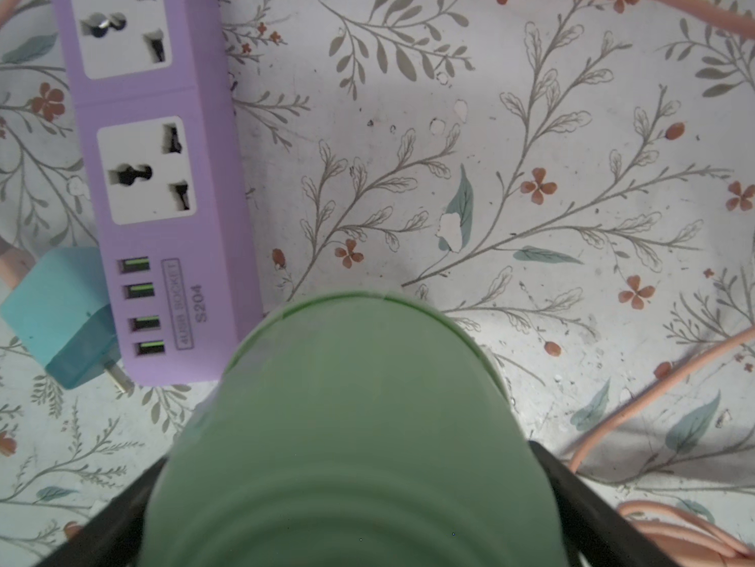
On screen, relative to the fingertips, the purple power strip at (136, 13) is higher.
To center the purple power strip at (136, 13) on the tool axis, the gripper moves 8 cm left and 11 cm up.
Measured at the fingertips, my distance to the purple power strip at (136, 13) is 16 cm.
